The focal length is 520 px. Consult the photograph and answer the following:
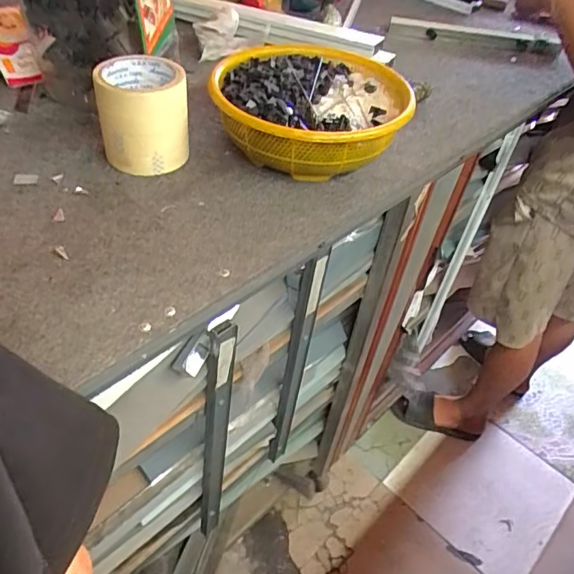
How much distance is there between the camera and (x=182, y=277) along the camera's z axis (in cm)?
45.9

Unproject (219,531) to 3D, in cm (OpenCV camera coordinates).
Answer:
(-14.1, 51.3, 108.5)

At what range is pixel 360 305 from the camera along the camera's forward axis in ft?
2.88

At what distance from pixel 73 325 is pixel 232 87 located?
32.4cm

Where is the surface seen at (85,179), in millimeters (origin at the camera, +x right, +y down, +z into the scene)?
(-214, -115, 551)

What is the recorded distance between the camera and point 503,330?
3.690 feet

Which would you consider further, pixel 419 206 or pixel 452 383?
pixel 452 383

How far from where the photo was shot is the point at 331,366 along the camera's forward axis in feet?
3.10

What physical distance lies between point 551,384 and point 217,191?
57.73 inches

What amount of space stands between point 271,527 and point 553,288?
0.86 m

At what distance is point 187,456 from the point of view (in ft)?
2.43

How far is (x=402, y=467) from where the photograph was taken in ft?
4.68

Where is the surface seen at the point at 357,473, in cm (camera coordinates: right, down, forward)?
(19.2, 50.5, 140.6)

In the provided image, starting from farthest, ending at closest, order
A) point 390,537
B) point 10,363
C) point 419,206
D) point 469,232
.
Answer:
point 390,537, point 469,232, point 419,206, point 10,363

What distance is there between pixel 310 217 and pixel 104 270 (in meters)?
0.21

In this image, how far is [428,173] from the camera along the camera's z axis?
2.032 ft

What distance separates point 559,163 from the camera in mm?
938

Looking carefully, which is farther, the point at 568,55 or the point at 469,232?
the point at 469,232

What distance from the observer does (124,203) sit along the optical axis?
0.53 meters

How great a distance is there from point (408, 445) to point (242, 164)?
3.678 feet

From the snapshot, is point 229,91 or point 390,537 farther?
point 390,537

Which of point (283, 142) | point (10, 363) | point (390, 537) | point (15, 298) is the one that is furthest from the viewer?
point (390, 537)

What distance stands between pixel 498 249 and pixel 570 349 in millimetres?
831
